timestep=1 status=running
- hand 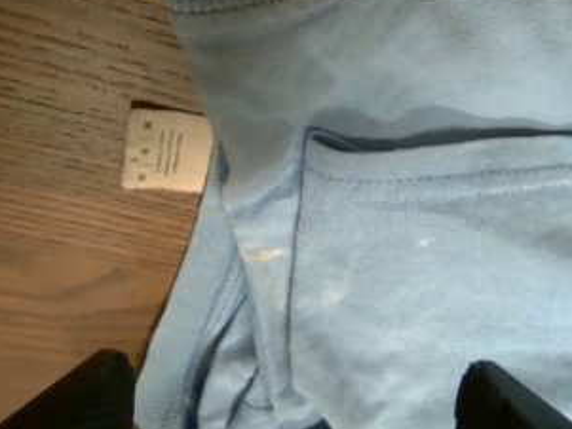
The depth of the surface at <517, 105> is 16 centimetres.
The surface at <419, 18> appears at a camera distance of 14 centimetres.
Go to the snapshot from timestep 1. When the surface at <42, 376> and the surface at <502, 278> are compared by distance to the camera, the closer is the surface at <502, 278>.
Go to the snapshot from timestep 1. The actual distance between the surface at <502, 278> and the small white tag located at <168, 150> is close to 11 centimetres.
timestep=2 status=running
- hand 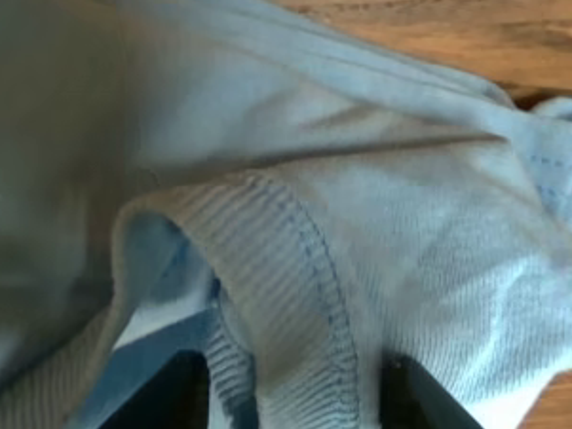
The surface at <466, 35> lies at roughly 15 centimetres from the camera.
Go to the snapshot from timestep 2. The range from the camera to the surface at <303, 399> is 10 centimetres.
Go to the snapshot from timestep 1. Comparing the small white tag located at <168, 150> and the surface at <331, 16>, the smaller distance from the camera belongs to the surface at <331, 16>.
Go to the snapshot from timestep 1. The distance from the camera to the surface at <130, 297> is 21 centimetres.
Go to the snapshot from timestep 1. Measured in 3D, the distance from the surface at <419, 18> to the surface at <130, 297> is 13 centimetres.
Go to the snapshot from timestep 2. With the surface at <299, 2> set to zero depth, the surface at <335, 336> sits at -3 centimetres.
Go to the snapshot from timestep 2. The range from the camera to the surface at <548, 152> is 15 centimetres.
